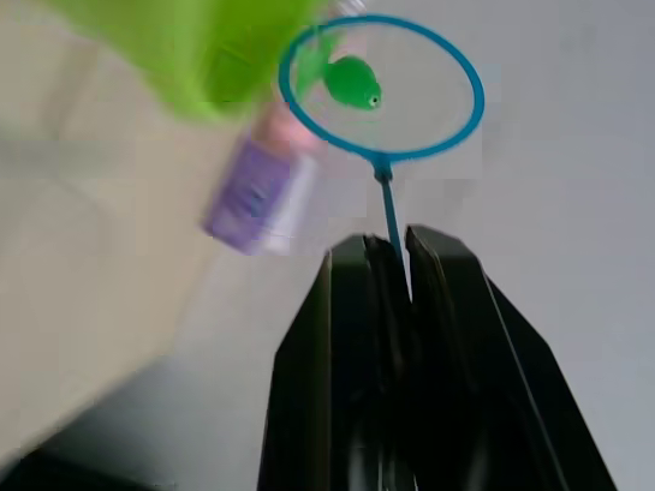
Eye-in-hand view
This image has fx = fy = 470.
**Question:** Quick check: how far is the surface at x=563, y=397 from the surface at x=298, y=339, in meters? Answer in a sentence.
**Answer:** The actual distance between the surface at x=563, y=397 and the surface at x=298, y=339 is close to 0.036 m.

**Question:** From this vantage point, how far off is the surface at x=436, y=271, in meters? Answer in a sentence.
**Answer:** The camera is separated from the surface at x=436, y=271 by 0.072 m.

**Question:** Give me the range from the camera to the surface at x=385, y=271. (Unit: meters) Answer in a sentence.
**Answer:** The estimated depth of the surface at x=385, y=271 from the camera is 0.079 m.

**Question:** The surface at x=563, y=397 — depth, in meters? Answer in a sentence.
**Answer:** Seen from the camera, the surface at x=563, y=397 lies at a depth of 0.062 m.

**Question:** Is the surface at x=298, y=339 less than 0.09 m away from where the picture was taken?
**Answer:** yes

**Question:** So how far away from us is the surface at x=559, y=385 in this picture, in meters? Answer in a sentence.
**Answer:** In camera coordinates, the surface at x=559, y=385 has a depth of 0.062 m.

**Question:** How far is the surface at x=385, y=271 from the surface at x=436, y=271, in meters? Answer in a sentence.
**Answer:** The 3D distance between the surface at x=385, y=271 and the surface at x=436, y=271 comes to 0.010 m.

